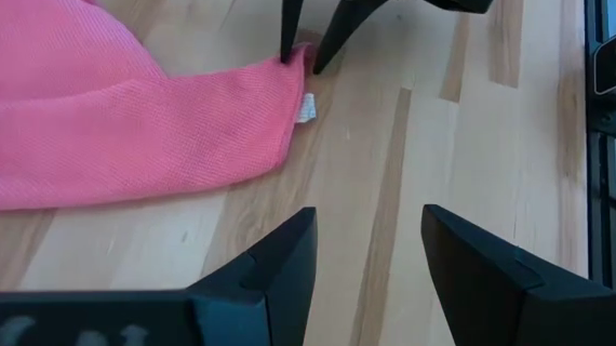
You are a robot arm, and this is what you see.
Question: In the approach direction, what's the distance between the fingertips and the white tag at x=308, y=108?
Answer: Roughly 12.7 centimeters ahead of the tips.

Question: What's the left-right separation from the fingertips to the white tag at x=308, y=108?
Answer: I'd say 2.8 centimeters left.

